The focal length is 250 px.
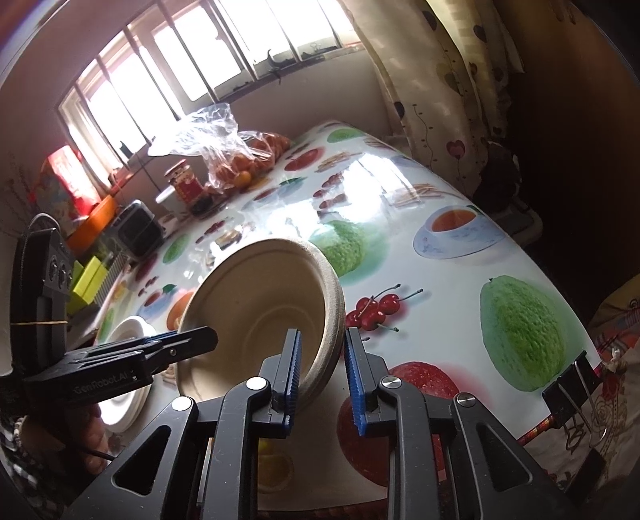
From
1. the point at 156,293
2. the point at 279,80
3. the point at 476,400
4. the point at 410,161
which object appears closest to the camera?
the point at 476,400

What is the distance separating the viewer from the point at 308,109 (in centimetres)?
62.6

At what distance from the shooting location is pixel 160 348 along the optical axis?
12.5cm

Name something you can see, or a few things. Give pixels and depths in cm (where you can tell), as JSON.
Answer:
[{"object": "white ribbed foam plate", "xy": [128, 332], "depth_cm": 28.7}, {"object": "binder clip", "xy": [568, 392]}, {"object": "beige pulp bowl", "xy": [260, 304], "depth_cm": 18.7}]

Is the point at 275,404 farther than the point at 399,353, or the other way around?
the point at 399,353

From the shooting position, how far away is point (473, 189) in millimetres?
449

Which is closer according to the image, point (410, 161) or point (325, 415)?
point (325, 415)

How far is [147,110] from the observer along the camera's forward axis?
54.0 cm

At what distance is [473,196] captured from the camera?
1.514 feet

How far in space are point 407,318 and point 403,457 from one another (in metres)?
0.136

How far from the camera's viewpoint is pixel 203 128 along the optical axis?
499 millimetres

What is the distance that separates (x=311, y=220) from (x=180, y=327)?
210 mm

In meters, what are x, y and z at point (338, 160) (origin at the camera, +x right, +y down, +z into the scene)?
(0.033, -0.195, 0.401)

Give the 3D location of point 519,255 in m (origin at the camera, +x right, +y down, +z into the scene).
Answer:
(0.172, -0.014, 0.160)

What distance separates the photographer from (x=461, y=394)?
6.6 cm

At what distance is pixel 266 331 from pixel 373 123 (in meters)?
0.752

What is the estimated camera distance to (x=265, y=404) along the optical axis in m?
0.073
